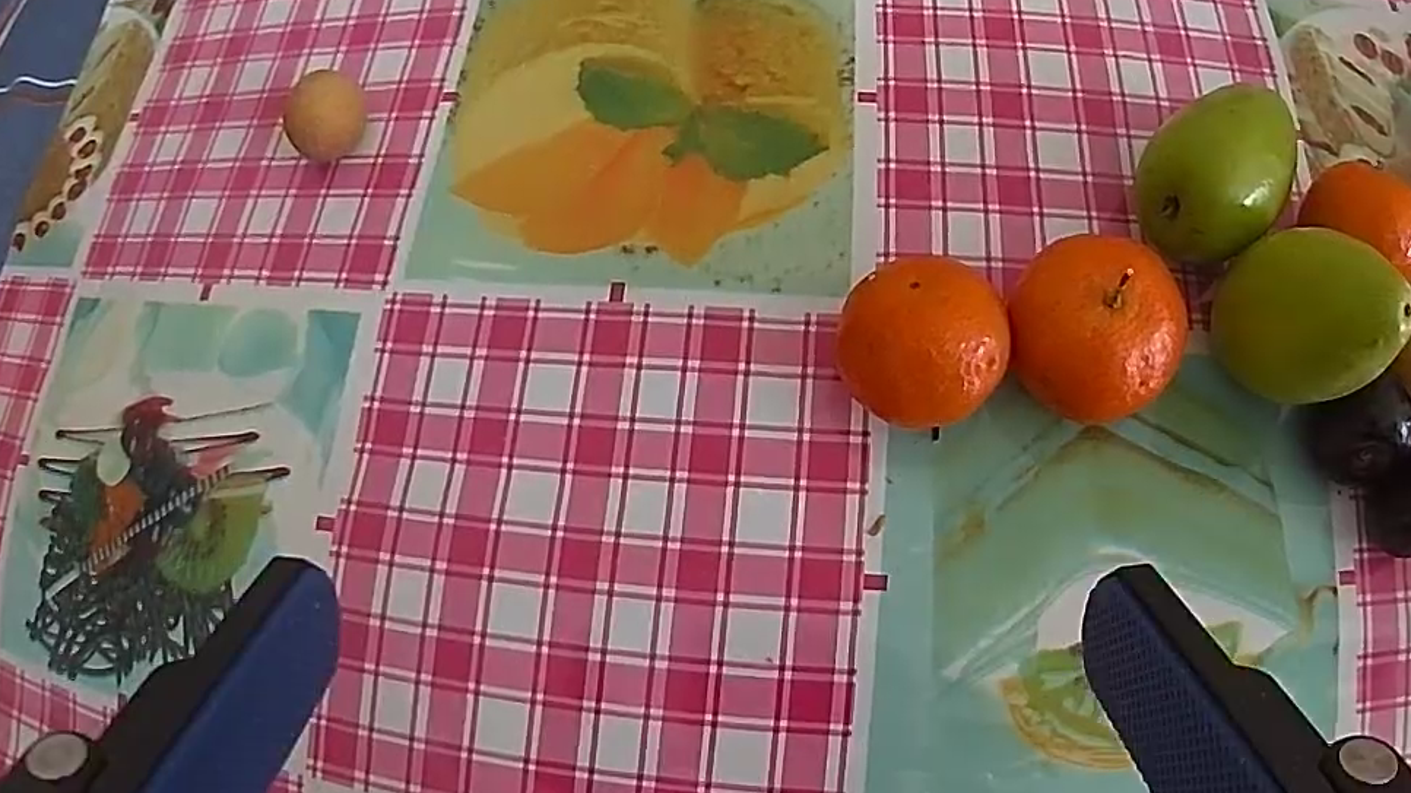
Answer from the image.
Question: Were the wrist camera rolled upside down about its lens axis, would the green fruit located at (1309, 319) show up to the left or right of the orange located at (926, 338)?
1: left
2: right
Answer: 1

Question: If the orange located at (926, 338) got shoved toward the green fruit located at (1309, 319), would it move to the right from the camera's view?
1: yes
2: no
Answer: 1

